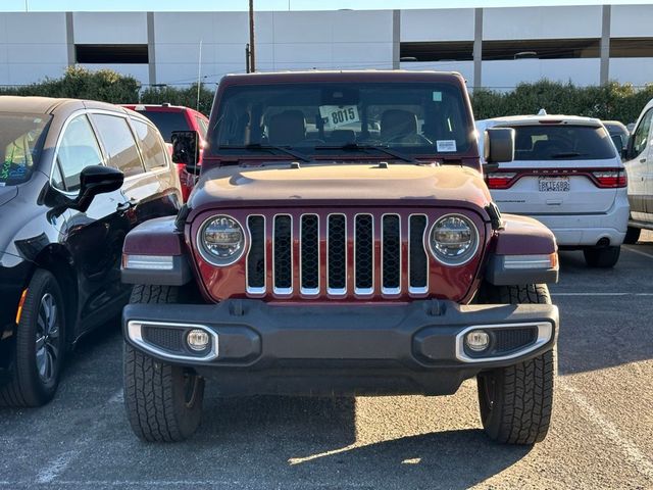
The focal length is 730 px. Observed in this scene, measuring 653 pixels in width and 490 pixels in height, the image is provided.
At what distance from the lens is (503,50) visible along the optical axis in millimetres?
41469

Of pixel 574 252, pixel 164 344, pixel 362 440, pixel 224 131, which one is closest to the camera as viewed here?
pixel 164 344

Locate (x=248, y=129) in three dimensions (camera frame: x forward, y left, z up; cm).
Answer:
(457, 49, 72)

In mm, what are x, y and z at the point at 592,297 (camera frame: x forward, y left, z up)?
(7320, -2654, -525)

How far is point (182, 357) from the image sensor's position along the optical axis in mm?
3199

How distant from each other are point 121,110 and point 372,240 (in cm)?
371

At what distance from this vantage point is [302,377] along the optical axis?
3250 mm

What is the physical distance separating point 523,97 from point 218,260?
32.3 meters

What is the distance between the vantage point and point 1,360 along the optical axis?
389 centimetres

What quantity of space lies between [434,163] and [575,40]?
39513mm

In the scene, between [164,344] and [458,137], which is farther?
[458,137]

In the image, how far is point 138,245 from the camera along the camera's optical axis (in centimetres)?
335

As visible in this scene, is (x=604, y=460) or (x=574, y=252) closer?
(x=604, y=460)

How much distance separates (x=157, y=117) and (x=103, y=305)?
5.16m

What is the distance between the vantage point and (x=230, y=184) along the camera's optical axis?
3.63 m

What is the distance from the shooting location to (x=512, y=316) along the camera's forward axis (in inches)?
124

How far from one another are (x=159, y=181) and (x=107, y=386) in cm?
234

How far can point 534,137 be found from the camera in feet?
26.7

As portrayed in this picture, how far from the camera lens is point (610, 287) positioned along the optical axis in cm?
783

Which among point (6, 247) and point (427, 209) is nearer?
point (427, 209)

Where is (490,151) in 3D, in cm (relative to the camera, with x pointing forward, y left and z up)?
(475, -106, 60)

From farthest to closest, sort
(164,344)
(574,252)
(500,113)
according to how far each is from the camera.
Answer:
(500,113) → (574,252) → (164,344)

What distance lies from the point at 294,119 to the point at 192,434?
6.45ft
